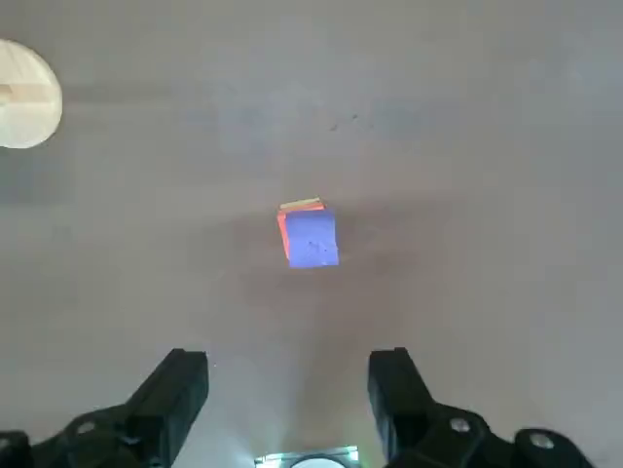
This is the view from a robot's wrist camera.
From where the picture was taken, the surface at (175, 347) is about 65.9 cm away.
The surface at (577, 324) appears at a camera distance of 67.8 cm.
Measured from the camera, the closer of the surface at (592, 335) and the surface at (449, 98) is the surface at (449, 98).
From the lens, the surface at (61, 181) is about 58.8 cm away.
